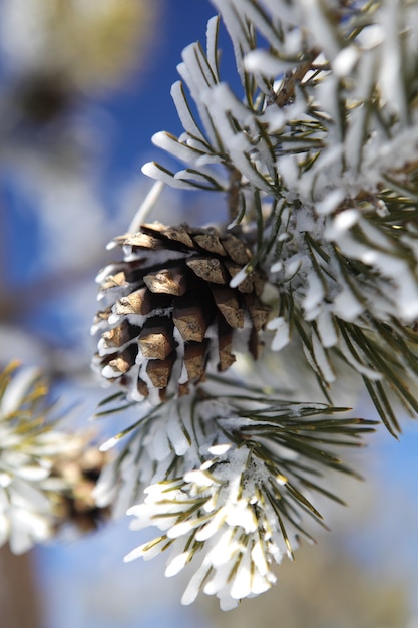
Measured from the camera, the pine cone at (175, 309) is 21.3 cm away.
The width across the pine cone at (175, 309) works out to 4.6 cm.
